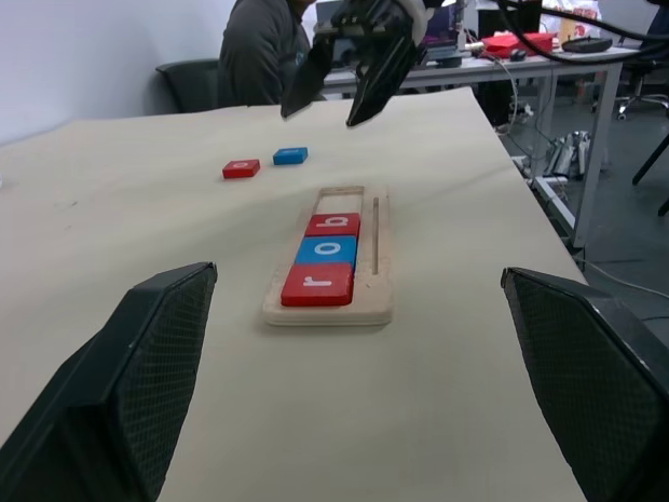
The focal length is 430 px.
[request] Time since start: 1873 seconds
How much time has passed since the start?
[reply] 1873 seconds have passed since the start.
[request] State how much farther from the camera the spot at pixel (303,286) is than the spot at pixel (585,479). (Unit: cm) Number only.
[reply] 14.2
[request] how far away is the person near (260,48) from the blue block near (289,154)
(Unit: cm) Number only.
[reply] 68.1
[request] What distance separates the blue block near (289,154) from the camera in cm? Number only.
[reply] 43.2
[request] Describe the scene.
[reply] A wooden tray holding lettered red and blue blocks sits on a pale table, with two more blocks lying behind it. Dark gripper fingers frame the view, and another robot gripper hangs over the table. A person in dark clothing sits at the far side, near a desk with electronics and cables.
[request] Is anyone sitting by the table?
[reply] Yes, one person.
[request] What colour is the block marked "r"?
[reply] Red.
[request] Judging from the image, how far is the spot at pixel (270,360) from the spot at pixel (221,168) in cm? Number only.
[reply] 30.9
